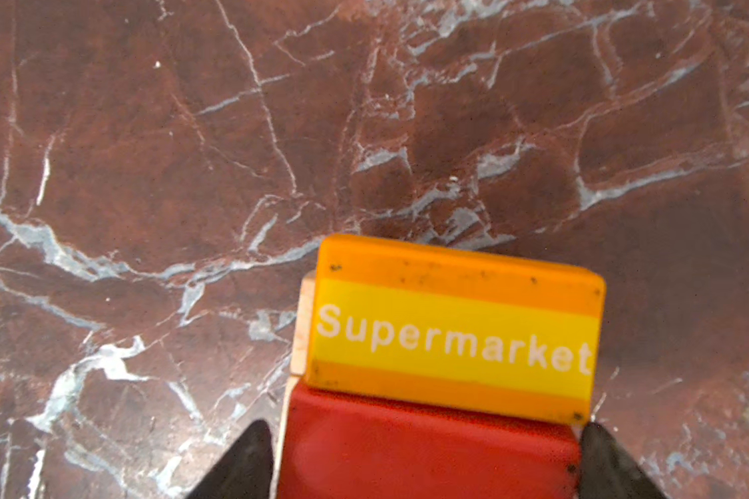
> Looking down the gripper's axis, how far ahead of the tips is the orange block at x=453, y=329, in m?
approximately 0.007 meters
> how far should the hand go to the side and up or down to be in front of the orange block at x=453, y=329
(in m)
0.008 meters to the right, then 0.023 meters up
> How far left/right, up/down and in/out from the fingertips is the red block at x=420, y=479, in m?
0.001 meters to the right, then 0.000 meters down, then 0.007 meters back
